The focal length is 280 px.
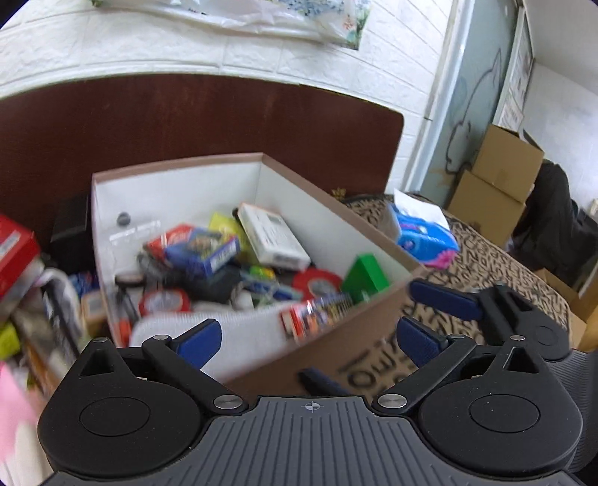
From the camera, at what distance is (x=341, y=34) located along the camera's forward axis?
35.1 centimetres

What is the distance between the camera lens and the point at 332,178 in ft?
1.89

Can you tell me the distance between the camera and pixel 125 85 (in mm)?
233

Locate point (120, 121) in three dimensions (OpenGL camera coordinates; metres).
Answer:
(-0.229, 0.161, -0.255)

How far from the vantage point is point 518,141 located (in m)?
0.95

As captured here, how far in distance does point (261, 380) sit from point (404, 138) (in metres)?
0.82

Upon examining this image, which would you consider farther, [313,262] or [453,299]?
[313,262]

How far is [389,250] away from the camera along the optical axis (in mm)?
291

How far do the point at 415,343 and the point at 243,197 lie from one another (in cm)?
38.2

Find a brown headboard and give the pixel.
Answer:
[187, 115]

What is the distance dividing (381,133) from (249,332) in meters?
0.57

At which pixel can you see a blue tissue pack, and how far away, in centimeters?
(422, 235), 45.1 centimeters

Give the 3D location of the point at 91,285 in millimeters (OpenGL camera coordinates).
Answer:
(-220, -32, -219)

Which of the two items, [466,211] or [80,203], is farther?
[466,211]

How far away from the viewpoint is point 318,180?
0.55 meters

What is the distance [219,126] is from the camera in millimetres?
354

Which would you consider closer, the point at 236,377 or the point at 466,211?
the point at 236,377

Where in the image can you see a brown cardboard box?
(336, 211)

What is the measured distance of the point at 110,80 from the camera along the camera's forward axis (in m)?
0.22

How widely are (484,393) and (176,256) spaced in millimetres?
281
